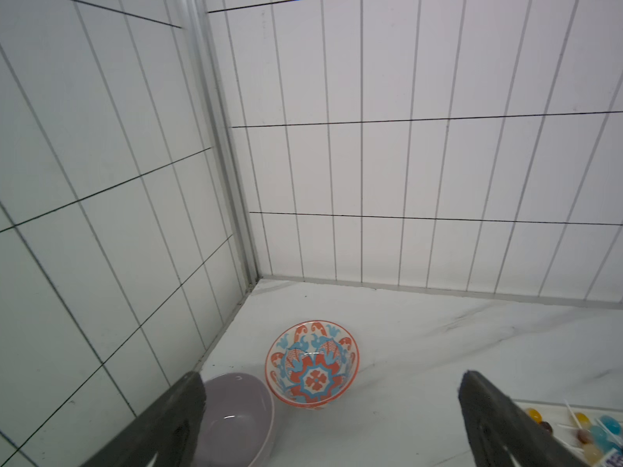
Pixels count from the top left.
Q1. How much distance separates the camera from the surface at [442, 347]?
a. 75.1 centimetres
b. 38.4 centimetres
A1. b

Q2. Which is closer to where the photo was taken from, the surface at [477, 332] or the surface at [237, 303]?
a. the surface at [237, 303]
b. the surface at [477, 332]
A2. b

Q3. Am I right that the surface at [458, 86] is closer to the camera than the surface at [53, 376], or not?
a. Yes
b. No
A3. b

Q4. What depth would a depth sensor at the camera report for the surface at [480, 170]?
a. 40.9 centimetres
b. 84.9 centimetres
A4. a

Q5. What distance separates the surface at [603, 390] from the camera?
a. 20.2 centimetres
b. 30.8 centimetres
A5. b

